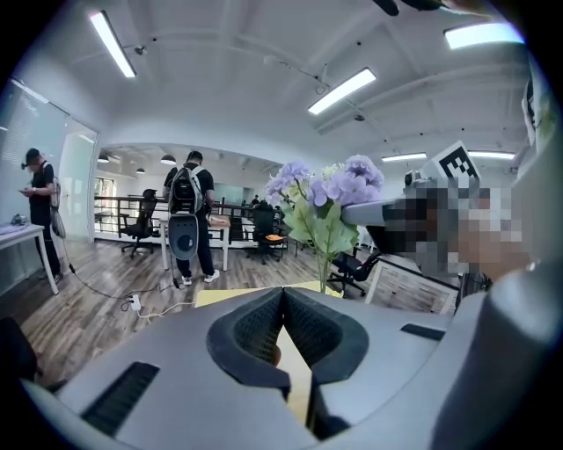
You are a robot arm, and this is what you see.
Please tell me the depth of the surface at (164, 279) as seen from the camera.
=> 1.45 meters.
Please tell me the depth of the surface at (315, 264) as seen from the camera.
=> 2.92 meters.
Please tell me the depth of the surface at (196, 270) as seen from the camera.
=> 1.89 meters.
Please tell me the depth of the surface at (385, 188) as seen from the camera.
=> 4.61 meters.
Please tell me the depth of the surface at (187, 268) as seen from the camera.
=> 1.53 meters.
